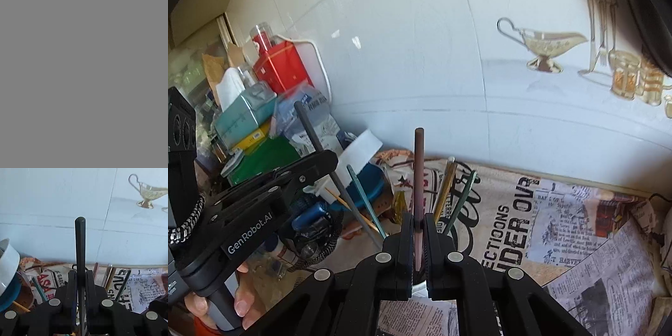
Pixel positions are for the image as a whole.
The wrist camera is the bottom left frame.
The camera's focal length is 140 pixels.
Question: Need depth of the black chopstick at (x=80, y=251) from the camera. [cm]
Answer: Maybe 10 cm.

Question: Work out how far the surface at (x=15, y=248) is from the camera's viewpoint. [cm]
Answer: I'd say 39 cm.

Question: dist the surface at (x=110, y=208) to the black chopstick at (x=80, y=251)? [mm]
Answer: ~263 mm

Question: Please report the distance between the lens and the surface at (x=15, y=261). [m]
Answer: I'd estimate 0.28 m.

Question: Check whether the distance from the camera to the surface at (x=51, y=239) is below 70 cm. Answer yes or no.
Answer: Yes

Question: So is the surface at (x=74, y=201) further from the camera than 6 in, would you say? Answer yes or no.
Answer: Yes

